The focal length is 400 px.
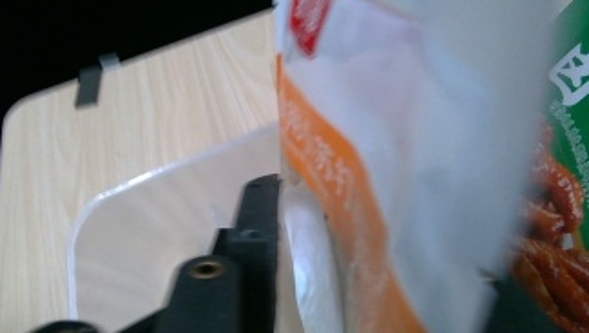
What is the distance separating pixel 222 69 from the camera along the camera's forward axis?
1.141 feet

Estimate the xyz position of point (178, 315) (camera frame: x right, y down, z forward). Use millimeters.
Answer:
(-17, 22, 57)

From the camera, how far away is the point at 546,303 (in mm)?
146

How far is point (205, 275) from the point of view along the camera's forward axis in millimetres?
67

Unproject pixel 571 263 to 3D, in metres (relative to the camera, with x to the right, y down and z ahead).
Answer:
(0.097, 0.034, 0.140)

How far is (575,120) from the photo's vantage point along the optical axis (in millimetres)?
155

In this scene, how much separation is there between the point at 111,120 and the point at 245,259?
310 mm

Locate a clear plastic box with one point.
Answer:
(149, 223)

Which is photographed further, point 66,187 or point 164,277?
point 66,187

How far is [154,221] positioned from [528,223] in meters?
0.182

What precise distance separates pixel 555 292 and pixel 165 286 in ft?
0.694

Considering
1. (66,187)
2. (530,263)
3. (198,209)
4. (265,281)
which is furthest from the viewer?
(66,187)

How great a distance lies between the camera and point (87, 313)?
171mm

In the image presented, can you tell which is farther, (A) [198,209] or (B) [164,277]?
(B) [164,277]

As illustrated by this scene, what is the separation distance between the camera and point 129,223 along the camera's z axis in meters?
0.205

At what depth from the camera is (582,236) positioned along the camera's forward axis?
0.138 m

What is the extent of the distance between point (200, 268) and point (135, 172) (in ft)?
0.866

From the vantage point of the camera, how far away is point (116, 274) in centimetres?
20.2
